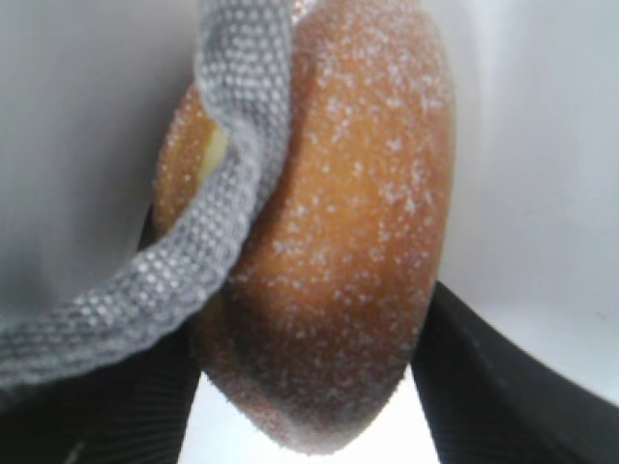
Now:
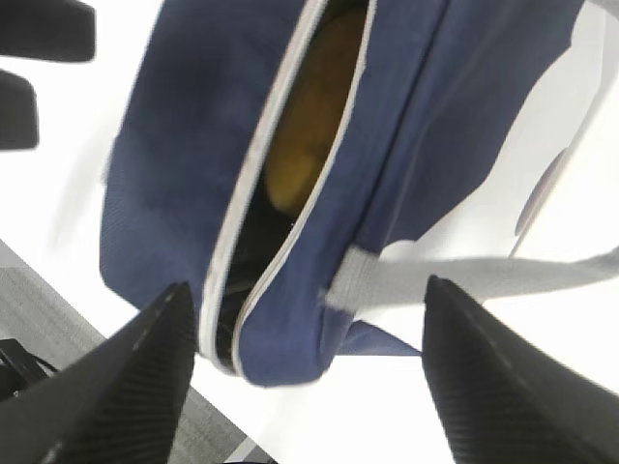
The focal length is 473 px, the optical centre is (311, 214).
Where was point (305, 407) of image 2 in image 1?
out of view
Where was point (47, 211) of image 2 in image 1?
out of view
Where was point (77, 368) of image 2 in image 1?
on the gripper
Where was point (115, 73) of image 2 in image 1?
out of view
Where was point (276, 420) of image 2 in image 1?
out of view
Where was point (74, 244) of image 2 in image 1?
out of view
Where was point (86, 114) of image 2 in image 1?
out of view
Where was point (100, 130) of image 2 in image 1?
out of view
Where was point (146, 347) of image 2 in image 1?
on the gripper
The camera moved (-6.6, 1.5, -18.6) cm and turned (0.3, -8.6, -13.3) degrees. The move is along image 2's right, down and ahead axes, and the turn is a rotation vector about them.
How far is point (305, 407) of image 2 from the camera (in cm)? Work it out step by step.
Match in image 1: out of view, so can't triangulate
Depth ≈ 38.2 cm
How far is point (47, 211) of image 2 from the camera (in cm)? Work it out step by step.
Match in image 1: out of view, so can't triangulate
Depth ≈ 57.1 cm
